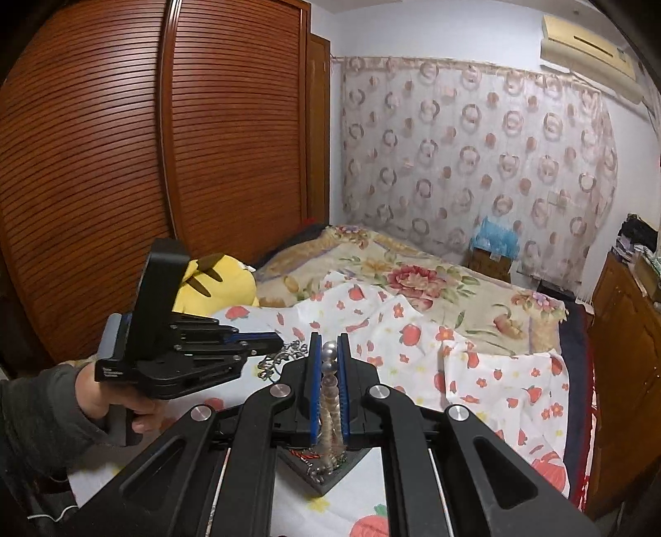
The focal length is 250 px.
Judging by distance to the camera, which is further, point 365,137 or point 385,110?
point 365,137

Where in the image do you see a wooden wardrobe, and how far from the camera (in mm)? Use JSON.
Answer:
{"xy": [124, 165], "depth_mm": 574}

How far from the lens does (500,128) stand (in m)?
1.240

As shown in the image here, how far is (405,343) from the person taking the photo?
2.442 feet

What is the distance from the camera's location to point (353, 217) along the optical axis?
233.3cm

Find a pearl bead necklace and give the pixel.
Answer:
(329, 359)

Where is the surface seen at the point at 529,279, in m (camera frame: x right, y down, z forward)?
(1.539, 0.001, 1.512)

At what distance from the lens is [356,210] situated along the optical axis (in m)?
2.279

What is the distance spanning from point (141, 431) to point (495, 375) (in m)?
0.809

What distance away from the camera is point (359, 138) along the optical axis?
1.931 metres

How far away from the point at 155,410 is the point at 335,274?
3.121ft

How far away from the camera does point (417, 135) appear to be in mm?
1639

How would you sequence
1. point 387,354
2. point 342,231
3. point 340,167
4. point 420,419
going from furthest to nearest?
point 340,167
point 342,231
point 387,354
point 420,419

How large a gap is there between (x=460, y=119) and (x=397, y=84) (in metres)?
0.571

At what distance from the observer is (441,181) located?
1.700 metres

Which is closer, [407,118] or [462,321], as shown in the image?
[462,321]

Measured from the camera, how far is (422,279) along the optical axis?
1112 millimetres

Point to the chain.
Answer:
[285, 355]

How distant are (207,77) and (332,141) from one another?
1.576 m

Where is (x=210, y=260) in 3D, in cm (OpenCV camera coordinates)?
(-36.6, -5.6, 72.5)
